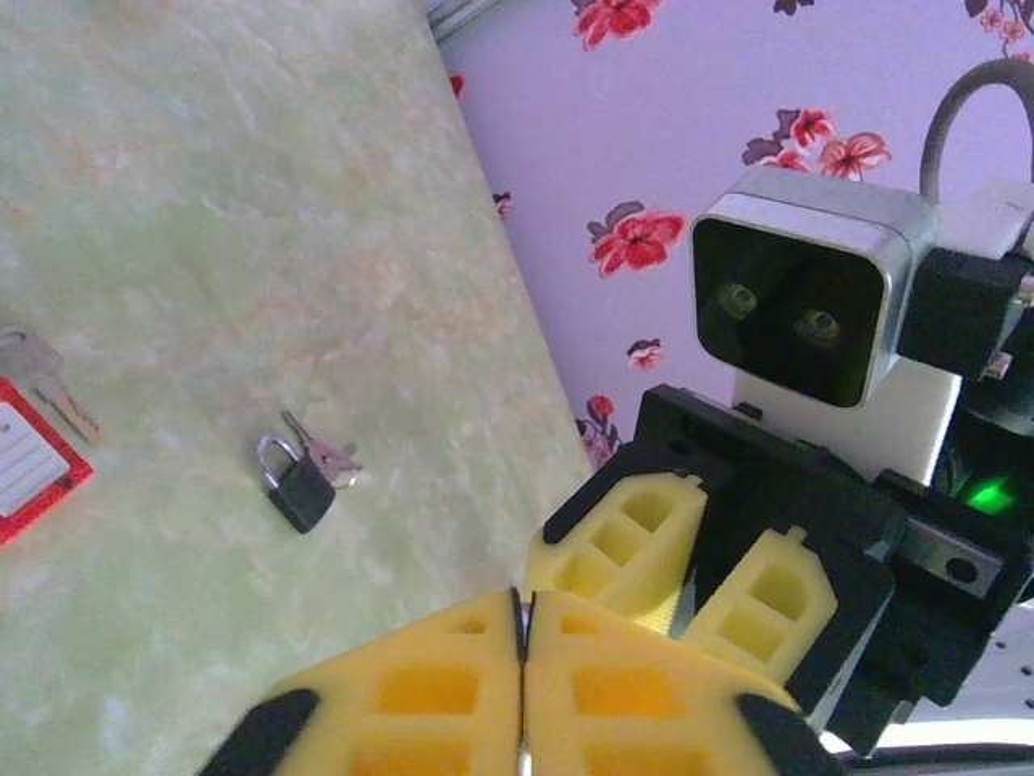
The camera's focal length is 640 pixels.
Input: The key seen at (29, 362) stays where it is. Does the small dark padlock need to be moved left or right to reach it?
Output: left
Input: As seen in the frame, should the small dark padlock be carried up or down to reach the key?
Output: up
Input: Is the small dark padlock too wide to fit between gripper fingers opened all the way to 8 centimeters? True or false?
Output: false
